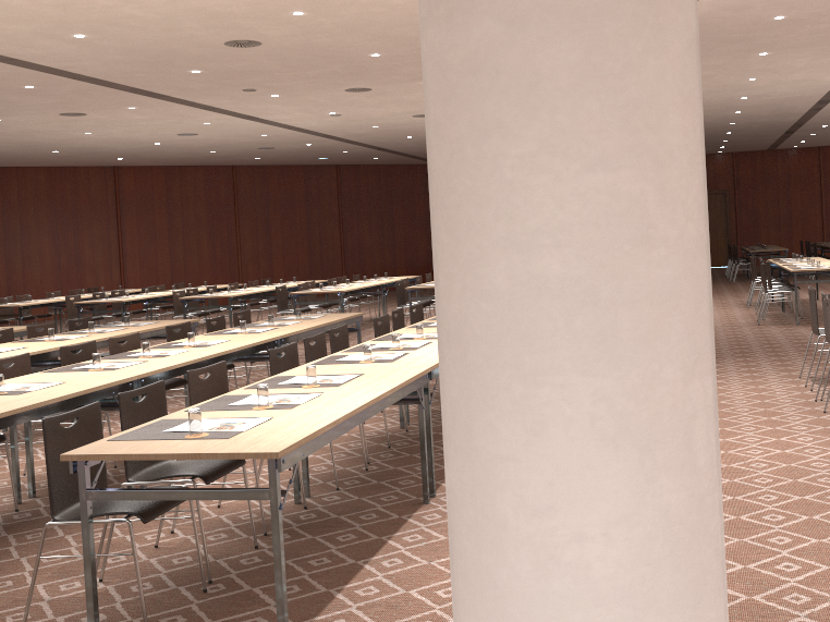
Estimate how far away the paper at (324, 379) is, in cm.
567.2
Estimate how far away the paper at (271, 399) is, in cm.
502.8
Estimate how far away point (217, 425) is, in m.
4.39
